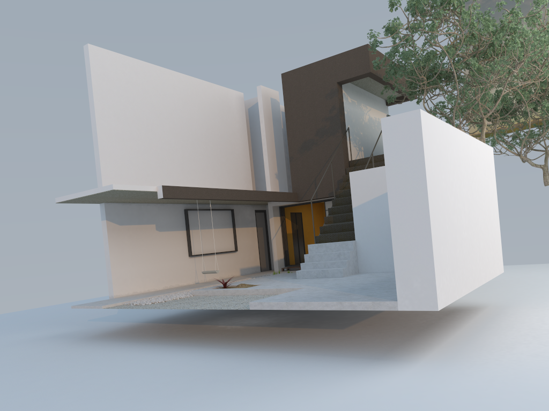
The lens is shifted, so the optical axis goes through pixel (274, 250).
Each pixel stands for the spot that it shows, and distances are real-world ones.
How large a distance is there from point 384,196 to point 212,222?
5.45 m

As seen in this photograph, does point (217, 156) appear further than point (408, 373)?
Yes

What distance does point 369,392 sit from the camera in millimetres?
4846

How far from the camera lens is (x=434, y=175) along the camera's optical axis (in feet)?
18.9

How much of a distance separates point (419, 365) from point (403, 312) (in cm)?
376

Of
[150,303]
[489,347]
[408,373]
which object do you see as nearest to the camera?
[408,373]

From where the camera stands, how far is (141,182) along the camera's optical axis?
11637 mm

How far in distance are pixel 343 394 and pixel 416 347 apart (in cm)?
203

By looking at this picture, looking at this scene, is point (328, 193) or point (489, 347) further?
point (328, 193)

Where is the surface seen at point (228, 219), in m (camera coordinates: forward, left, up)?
(14.19, 1.37, 0.92)

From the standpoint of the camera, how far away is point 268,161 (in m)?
14.7

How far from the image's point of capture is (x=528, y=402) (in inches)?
164

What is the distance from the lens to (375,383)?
5.08 meters

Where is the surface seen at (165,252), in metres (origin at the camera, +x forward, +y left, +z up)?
(12.13, 2.78, -0.06)

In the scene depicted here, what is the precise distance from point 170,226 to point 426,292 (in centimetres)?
818

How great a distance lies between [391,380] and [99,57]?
978 centimetres

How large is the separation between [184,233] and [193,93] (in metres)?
4.04

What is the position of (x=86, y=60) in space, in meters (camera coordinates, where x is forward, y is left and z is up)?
(10.76, 4.27, 4.31)

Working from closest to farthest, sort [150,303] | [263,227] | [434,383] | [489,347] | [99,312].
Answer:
[434,383] → [489,347] → [150,303] → [99,312] → [263,227]

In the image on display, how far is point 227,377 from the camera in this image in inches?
233

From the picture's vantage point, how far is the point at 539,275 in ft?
42.7

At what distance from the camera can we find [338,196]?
12.2 meters

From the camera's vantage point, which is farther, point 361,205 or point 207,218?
point 207,218
